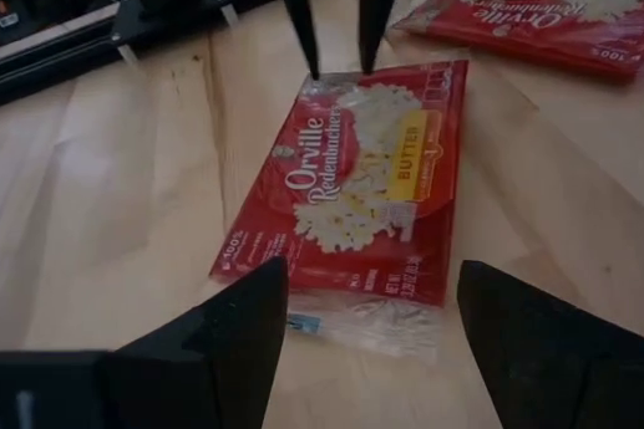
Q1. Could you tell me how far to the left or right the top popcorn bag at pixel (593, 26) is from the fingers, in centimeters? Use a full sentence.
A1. Laterally, the top popcorn bag at pixel (593, 26) lies away from the gripper tips by 13.4 centimeters to the right.

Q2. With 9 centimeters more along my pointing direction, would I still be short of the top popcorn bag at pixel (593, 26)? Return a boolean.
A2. True

